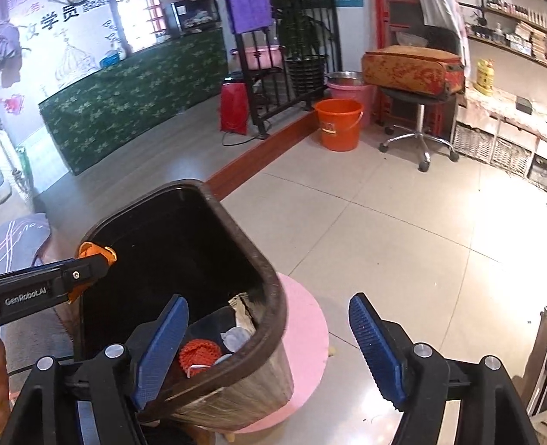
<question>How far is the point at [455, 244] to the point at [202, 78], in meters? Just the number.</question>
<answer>2.54</answer>
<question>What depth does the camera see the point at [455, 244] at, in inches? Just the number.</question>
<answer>35</answer>
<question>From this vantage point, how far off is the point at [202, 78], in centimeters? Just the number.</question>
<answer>231</answer>
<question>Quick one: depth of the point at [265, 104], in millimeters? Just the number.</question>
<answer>1503</answer>
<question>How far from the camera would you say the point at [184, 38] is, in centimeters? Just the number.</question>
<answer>200</answer>
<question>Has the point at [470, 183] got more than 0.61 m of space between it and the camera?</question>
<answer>Yep.</answer>
